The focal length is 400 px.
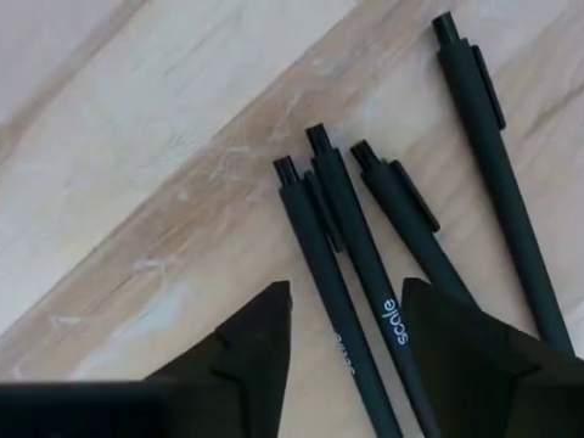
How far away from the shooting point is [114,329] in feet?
0.475

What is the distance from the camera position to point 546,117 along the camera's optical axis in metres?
0.137

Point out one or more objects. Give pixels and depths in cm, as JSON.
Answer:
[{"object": "dark pens", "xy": [402, 207], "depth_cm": 13.5}]

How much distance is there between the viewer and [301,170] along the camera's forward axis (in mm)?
137

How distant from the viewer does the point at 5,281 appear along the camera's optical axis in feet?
0.456

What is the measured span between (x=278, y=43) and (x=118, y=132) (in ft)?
0.196

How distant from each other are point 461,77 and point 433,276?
0.069 m

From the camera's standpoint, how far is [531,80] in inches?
5.29

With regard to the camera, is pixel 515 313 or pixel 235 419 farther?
pixel 515 313

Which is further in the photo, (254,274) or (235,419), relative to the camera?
(254,274)

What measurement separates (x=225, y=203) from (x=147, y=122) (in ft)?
0.120

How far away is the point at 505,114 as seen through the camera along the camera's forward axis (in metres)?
0.136

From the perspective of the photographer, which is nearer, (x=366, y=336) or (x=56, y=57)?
(x=56, y=57)

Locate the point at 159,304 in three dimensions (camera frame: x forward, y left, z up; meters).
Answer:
(0.144, 0.048, -0.031)

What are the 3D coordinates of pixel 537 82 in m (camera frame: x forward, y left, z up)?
(0.135, -0.086, 0.048)

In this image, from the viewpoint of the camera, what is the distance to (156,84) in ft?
0.423

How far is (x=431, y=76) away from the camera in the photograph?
0.132 metres

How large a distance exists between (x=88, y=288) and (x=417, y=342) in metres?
0.113
